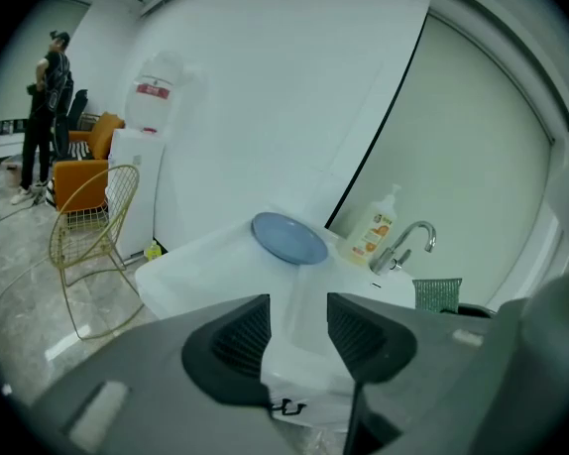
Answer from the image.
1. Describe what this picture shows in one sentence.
A gripper reaches toward a white sink area with a plate, a pump bottle and a faucet, while a person stands in the background near some chairs.
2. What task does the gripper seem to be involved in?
It seems to be handling or cleaning dishes at a sink.
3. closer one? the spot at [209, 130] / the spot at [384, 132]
The spot at [384, 132]
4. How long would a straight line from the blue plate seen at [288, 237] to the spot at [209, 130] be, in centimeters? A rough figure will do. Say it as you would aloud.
Sixty-five centimetres
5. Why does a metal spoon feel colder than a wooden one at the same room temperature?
Metal conducts heat away from your hand faster than wood does.
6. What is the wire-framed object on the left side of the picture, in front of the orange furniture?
A gold wire chair
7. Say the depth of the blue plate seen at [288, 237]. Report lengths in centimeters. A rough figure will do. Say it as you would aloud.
Forty-nine centimetres
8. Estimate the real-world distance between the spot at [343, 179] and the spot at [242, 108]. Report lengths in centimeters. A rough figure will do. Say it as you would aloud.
Fifty-four centimetres
